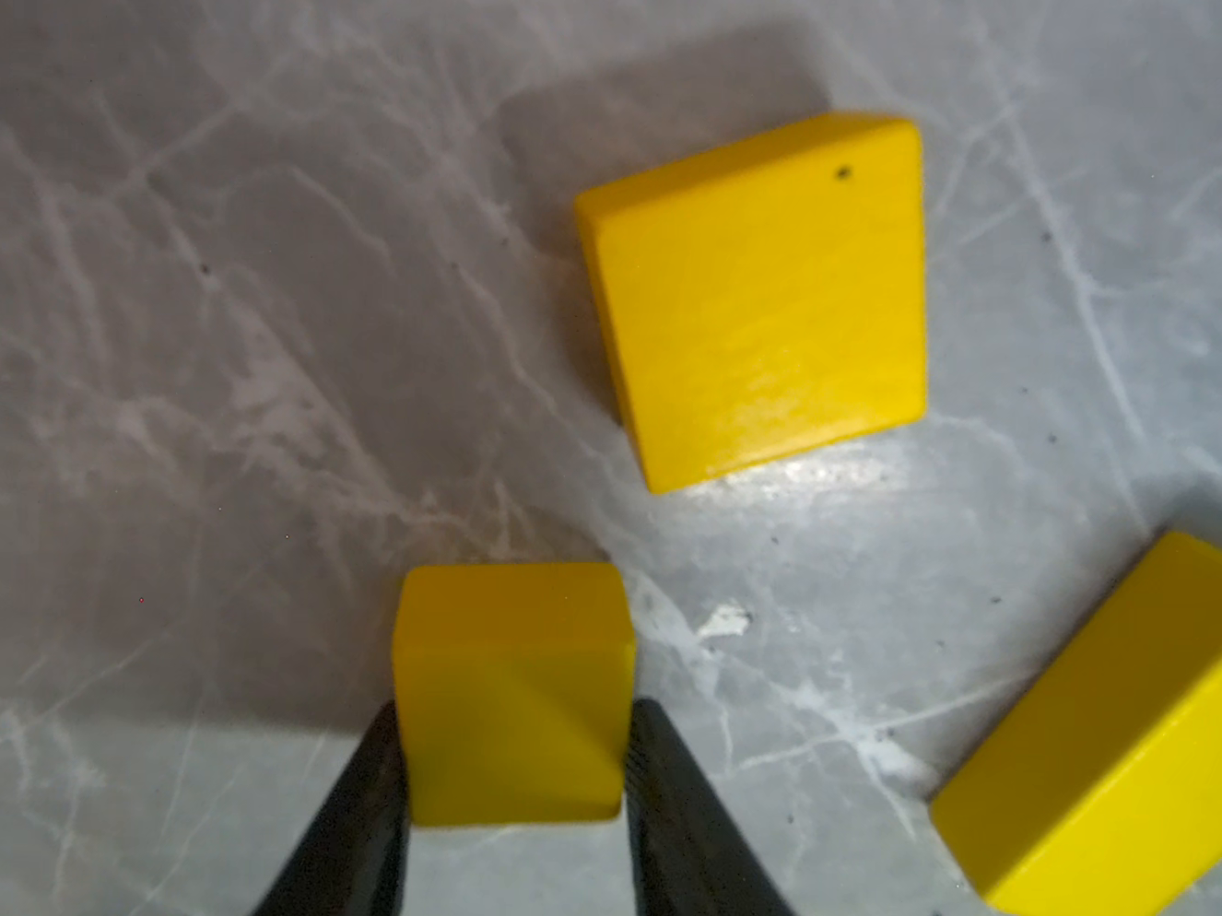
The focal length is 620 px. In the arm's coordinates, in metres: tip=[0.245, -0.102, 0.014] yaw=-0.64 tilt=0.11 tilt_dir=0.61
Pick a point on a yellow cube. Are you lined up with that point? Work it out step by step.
Yellow cube: pixel (516, 638)
Where the gripper would land: (516, 742)
Gap right in the image ~ 0.000 m
Gap up in the image ~ 0.024 m
Image right, in the arm's axes = (cos(yaw), sin(yaw)) = (cos(-0.64), sin(-0.64)) = (0.802, -0.597)
Image up, in the arm's axes = (-sin(yaw), cos(yaw)) = (0.597, 0.802)
Move = gap right * image right + gap up * image up = 0.000 * (0.802, -0.597) + 0.024 * (0.597, 0.802) = (0.014, 0.019) m
Goal = tip + move = (0.245, -0.102) + (0.014, 0.019) = (0.259, -0.083) m
Distance to move = sqrt(0.014**2 + 0.019**2) = 0.024 m
Lined up (within 0.02 m)? 0.024 >= 0.02, so no
